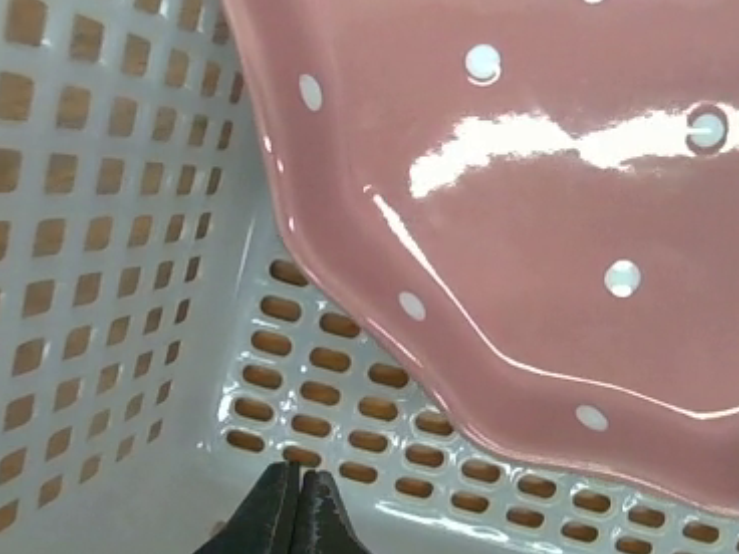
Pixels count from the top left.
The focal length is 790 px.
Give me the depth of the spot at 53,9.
I'd say 0.111 meters.
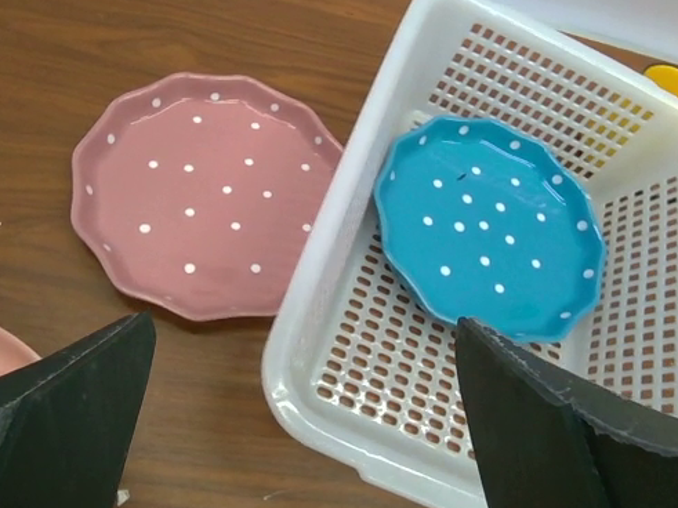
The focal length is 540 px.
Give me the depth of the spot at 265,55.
I'd say 0.457 meters.
